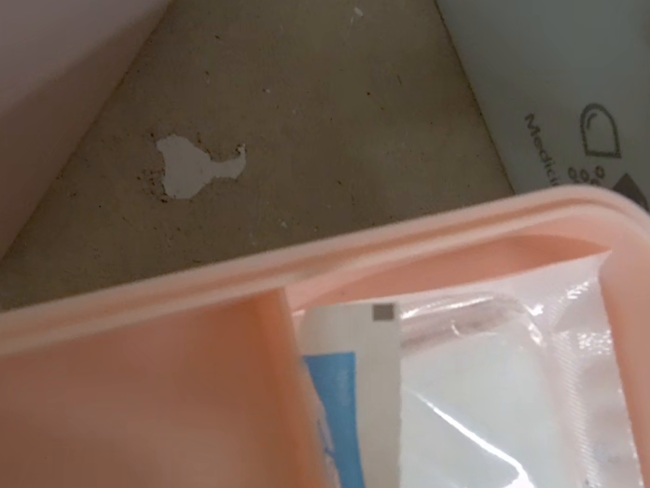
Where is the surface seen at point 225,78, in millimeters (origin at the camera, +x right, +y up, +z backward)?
(-34, 53, -237)

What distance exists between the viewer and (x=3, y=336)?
0.297 ft

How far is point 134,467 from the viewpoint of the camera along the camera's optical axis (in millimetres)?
114

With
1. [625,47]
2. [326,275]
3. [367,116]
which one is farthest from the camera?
[367,116]

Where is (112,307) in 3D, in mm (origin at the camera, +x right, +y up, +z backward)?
(-30, -9, -95)

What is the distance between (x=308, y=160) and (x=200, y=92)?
0.043m

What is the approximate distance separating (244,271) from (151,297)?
0.56 inches

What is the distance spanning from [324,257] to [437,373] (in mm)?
41

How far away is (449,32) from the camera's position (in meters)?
0.257

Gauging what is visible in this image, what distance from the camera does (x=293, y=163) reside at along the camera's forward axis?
239 millimetres

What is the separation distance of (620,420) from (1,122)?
0.148 m

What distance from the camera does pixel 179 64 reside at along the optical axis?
234 millimetres

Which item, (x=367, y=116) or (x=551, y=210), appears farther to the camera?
(x=367, y=116)

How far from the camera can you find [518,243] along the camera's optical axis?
0.398 ft

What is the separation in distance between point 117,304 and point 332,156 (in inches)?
6.13

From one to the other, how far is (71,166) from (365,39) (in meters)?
0.115

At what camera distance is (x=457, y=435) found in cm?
12.7

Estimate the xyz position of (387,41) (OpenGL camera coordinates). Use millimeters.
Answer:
(26, 72, -254)

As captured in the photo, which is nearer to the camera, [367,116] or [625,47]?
[625,47]

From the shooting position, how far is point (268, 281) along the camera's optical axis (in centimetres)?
10.1

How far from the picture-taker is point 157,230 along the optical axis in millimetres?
225

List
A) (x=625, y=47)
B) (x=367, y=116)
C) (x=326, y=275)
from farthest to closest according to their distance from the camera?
(x=367, y=116), (x=625, y=47), (x=326, y=275)
